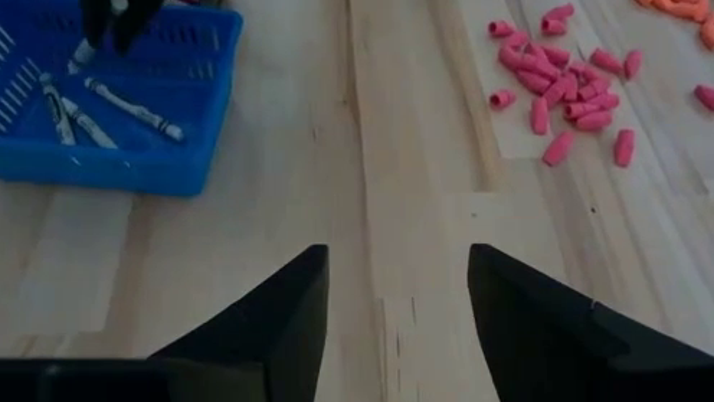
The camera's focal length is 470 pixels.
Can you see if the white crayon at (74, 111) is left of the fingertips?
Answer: Yes.
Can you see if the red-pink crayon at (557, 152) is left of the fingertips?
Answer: No.
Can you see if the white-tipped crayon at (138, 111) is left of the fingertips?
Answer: Yes.
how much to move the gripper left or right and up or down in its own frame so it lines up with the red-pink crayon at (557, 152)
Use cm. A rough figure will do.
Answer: Right 12 cm; down 4 cm.
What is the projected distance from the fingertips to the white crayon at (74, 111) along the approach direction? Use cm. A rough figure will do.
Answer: 19 cm.
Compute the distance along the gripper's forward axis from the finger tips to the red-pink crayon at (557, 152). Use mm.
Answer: 204 mm.
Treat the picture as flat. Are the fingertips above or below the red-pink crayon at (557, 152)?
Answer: Below.
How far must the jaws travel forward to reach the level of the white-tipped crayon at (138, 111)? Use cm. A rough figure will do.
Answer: 20 cm.
